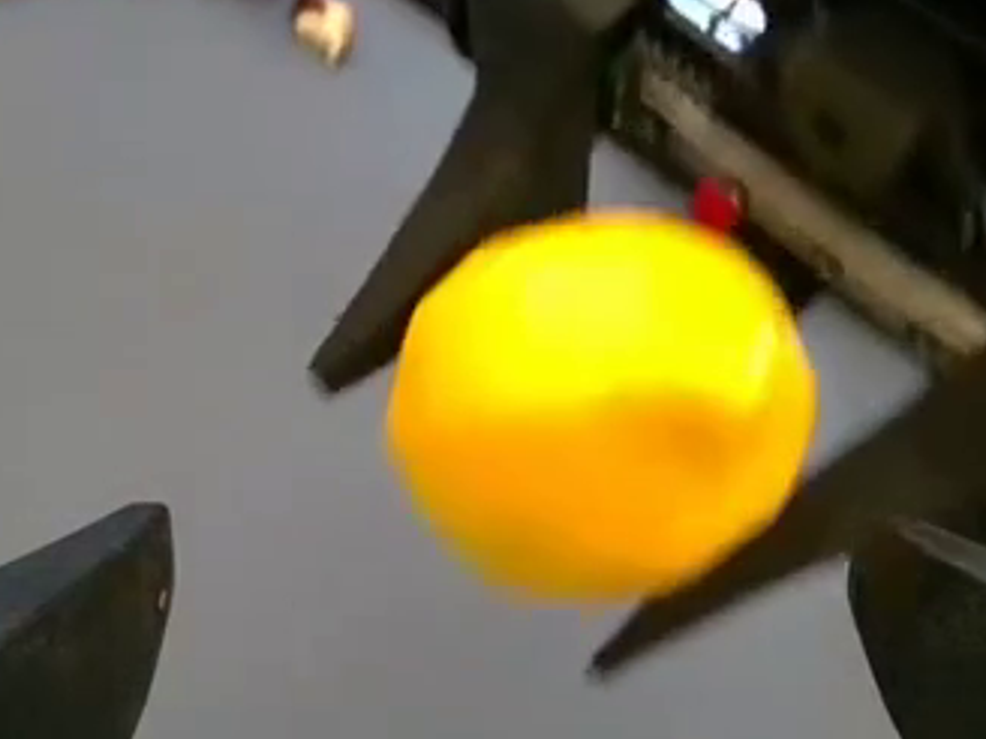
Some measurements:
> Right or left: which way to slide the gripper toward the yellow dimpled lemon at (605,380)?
Right
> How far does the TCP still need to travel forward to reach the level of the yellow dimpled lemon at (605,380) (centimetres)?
2 centimetres
